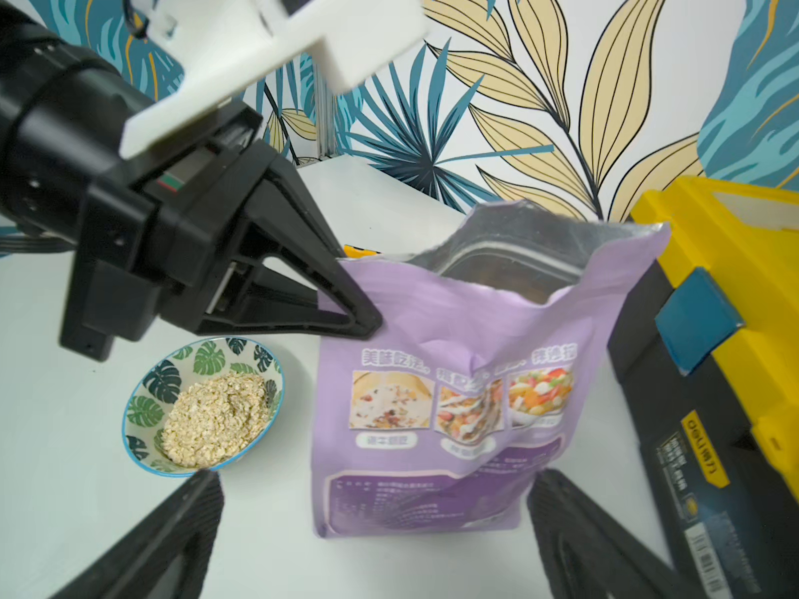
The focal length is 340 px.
Question: Can you tell if your hand is to the left of the breakfast bowl seen at <132, 409>? True or false?
Answer: false

Question: Tell me: right or left, which direction moves the gripper away from the lilac pouch seen at <449, 362>?
Answer: left

Question: Does forward motion of 6 cm put the gripper's fingertips on the far side of the point level with the breakfast bowl seen at <132, 409>? True or false?
Answer: false

